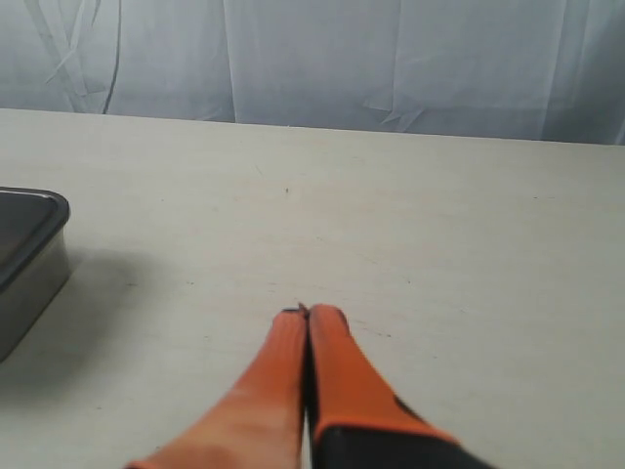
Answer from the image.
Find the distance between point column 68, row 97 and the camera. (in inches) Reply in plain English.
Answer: Seen from the camera, point column 68, row 97 lies at a depth of 31.6 inches.
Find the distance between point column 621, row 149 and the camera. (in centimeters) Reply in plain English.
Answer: The estimated depth of point column 621, row 149 from the camera is 64.8 centimeters.
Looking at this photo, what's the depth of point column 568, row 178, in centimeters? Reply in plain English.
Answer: Point column 568, row 178 has a depth from the camera of 57.4 centimeters.
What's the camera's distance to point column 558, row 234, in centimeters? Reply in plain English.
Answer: The camera sees point column 558, row 234 at a depth of 47.9 centimeters.
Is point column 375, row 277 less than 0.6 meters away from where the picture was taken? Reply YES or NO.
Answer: YES.
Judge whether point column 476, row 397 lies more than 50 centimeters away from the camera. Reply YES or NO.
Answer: NO.
